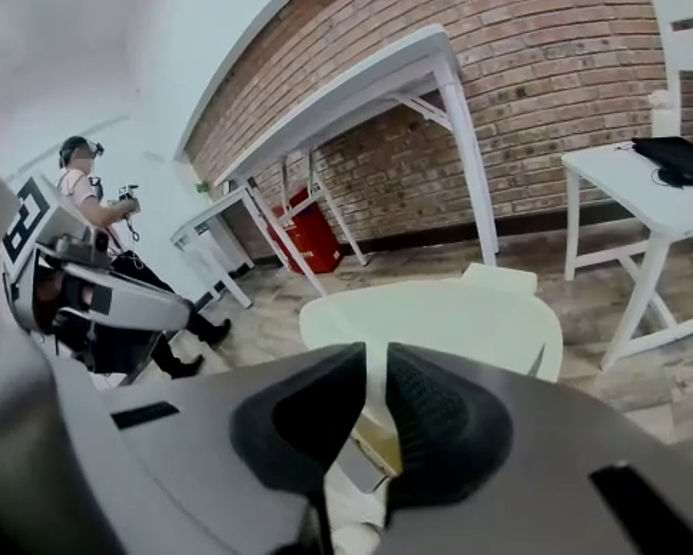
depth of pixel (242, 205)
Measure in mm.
Pixel (242, 205) sits about 1761mm away.
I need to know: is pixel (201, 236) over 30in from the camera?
yes
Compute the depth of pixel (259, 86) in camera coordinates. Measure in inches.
Maybe 36.2in.
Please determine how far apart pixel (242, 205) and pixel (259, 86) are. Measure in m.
~1.026m
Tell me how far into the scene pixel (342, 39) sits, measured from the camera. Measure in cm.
Estimated at 58.3cm.
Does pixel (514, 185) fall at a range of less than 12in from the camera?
no
